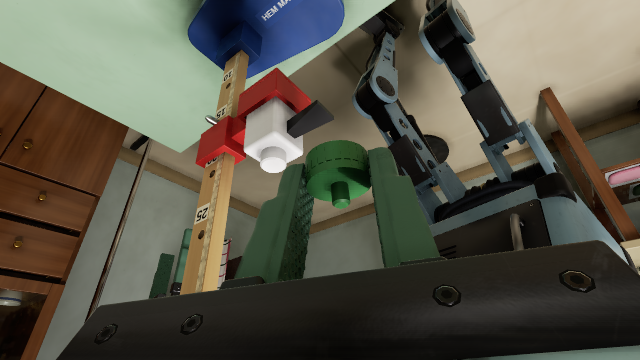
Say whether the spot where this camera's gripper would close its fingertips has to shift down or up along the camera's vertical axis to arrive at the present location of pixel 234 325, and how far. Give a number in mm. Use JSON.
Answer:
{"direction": "down", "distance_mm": 31}

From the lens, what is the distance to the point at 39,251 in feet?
3.226

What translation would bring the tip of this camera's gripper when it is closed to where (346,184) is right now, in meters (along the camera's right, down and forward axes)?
(0.002, 0.005, -0.013)

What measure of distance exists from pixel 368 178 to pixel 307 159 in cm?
2.9

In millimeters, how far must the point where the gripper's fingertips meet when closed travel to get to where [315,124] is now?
61

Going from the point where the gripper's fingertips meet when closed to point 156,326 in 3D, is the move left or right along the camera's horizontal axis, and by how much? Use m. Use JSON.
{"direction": "left", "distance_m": 0.044}

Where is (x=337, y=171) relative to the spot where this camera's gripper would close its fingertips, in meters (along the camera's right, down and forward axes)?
(-0.002, -0.001, -0.020)

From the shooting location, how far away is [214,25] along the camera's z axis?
328 millimetres

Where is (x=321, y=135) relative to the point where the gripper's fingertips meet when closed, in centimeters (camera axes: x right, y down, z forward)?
(-0.2, -23.4, 151.6)

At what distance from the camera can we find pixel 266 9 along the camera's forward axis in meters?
0.315

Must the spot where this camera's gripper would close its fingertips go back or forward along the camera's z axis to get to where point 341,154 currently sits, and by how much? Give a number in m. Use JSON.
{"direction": "back", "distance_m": 0.019}

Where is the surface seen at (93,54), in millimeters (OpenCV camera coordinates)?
(-272, -151, 376)

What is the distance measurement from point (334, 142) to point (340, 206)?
2.8cm

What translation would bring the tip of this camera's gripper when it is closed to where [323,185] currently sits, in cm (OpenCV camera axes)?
(-0.8, 0.5, -1.1)

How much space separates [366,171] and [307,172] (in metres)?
0.026

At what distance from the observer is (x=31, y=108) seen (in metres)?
1.166

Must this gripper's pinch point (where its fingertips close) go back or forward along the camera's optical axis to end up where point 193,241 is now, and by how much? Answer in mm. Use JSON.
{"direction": "forward", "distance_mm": 63}

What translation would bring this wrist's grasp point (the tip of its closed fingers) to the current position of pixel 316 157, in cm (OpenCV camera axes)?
(-1.1, -0.7, -1.6)

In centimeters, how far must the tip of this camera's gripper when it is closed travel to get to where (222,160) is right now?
12.1

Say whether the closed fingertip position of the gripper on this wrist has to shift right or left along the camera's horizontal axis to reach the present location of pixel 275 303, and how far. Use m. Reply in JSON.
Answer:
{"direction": "left", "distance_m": 0.019}
